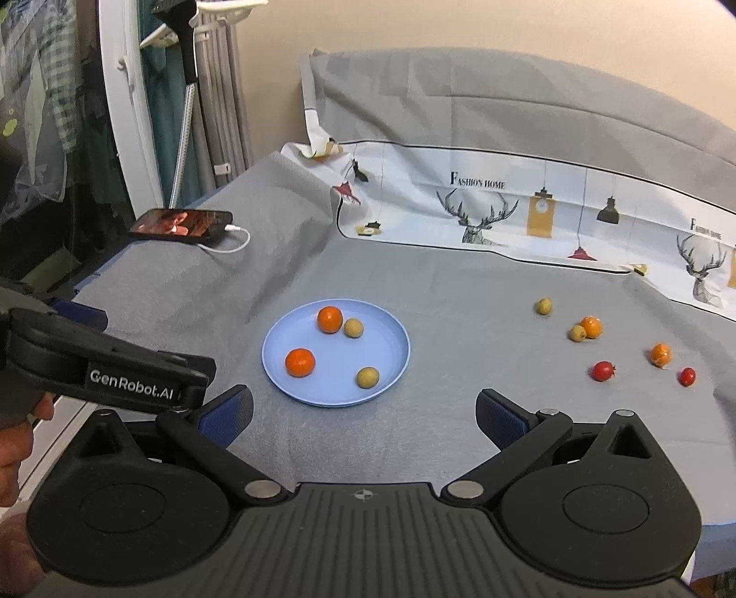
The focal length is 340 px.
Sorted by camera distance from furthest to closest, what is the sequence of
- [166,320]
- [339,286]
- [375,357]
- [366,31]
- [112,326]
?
1. [366,31]
2. [339,286]
3. [375,357]
4. [166,320]
5. [112,326]

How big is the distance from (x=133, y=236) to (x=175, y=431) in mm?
468

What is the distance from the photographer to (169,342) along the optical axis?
0.351 meters

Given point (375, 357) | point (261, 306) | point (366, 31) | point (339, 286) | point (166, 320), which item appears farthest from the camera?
point (366, 31)

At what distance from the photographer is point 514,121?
1.989ft

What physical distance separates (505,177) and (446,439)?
0.574 meters

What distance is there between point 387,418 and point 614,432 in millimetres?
337

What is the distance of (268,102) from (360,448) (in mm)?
1068

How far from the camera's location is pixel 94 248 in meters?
1.605

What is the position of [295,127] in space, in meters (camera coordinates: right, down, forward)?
(-0.226, -0.582, 0.982)

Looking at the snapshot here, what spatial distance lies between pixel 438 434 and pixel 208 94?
36.85 inches

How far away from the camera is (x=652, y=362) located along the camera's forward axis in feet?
1.360

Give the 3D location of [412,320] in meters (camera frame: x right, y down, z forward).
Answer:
(0.072, 0.017, 0.526)

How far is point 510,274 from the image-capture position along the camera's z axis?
607 mm

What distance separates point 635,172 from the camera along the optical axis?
53.2cm

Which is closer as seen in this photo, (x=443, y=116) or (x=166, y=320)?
(x=166, y=320)

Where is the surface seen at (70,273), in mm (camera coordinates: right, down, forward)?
(-1828, -222, 1547)

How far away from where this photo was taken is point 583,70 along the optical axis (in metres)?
0.502

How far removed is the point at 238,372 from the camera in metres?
0.431

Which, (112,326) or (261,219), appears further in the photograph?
(261,219)

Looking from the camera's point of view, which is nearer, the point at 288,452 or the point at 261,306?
the point at 288,452

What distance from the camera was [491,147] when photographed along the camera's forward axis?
651mm

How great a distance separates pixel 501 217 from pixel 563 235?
0.498ft
